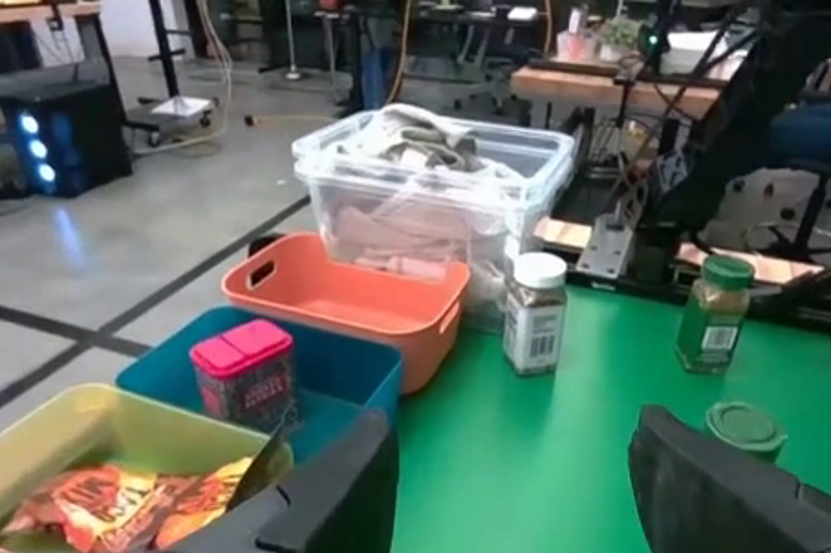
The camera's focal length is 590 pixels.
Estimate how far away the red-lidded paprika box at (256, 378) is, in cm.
42.1
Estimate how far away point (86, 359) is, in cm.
189.6
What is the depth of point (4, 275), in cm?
233.0
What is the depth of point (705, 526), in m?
0.078
